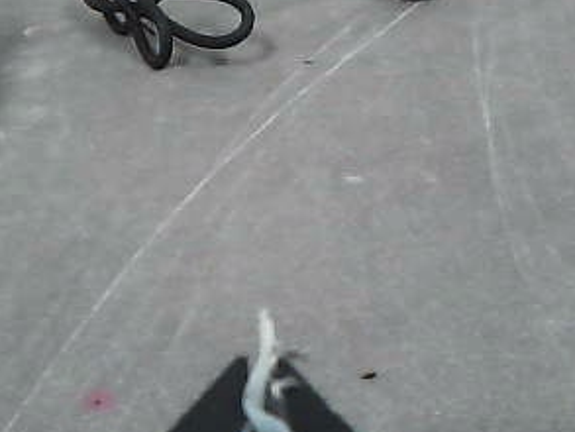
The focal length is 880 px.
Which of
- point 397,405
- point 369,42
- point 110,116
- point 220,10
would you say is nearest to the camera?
point 397,405

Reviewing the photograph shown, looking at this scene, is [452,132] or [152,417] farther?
[452,132]

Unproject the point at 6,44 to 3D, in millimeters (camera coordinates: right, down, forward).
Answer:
(-176, -108, 549)

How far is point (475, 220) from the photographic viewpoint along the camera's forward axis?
0.36m

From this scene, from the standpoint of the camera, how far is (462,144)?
0.41 m

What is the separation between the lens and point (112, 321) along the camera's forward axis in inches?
12.79

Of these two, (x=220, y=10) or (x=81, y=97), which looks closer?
(x=81, y=97)

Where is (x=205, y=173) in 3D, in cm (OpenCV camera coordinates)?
(-3.8, -1.9, 40.4)

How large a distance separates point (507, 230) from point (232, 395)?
259 mm

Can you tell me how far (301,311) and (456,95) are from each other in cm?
17.8

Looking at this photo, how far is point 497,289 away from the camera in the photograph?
324mm

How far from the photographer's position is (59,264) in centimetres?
35.6

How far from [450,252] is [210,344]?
101 millimetres

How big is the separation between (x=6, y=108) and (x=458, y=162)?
244 mm

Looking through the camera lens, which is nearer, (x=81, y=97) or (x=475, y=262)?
(x=475, y=262)

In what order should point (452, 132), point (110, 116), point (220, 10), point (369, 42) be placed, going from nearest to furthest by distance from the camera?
1. point (452, 132)
2. point (110, 116)
3. point (369, 42)
4. point (220, 10)

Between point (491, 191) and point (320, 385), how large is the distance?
0.13 meters

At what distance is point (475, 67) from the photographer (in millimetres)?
472

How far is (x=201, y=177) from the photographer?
1.322 feet

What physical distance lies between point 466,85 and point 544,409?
0.22 metres

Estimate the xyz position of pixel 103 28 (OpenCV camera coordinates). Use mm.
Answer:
(-117, -119, 558)

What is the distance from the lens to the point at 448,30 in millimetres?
514

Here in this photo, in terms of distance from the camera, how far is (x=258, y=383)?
11.5 cm
